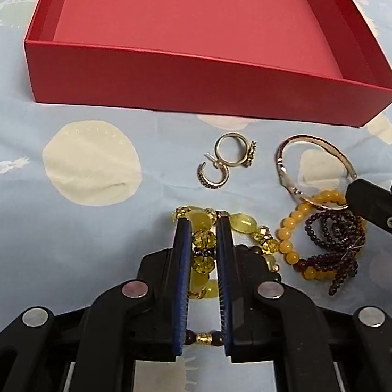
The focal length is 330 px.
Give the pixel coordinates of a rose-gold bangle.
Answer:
(314,168)

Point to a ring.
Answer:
(235, 149)

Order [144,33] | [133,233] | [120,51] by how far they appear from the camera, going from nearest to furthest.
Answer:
[120,51]
[133,233]
[144,33]

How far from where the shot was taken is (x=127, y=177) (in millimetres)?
171

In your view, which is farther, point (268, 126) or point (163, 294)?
point (268, 126)

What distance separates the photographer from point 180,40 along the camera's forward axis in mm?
215

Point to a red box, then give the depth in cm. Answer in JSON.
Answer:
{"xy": [202, 82], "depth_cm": 16.7}

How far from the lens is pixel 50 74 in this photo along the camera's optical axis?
0.480 ft

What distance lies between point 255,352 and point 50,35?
0.201 metres

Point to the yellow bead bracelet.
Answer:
(202, 248)

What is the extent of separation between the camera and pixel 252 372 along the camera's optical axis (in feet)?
0.502

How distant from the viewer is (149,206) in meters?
0.170

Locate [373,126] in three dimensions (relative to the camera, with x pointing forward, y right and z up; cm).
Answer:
(24.0, 14.8, 5.3)

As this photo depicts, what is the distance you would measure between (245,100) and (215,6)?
11.4 centimetres

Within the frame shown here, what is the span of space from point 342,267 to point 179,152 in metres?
0.119

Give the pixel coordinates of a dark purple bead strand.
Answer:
[335,248]

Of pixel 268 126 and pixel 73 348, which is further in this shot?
pixel 268 126

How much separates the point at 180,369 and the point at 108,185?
101 mm

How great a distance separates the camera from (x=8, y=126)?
0.160 metres

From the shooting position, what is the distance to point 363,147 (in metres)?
0.227

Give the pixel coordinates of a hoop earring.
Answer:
(213, 175)

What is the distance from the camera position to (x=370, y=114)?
0.705ft

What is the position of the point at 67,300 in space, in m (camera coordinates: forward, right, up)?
(0.143, -0.061, -0.052)
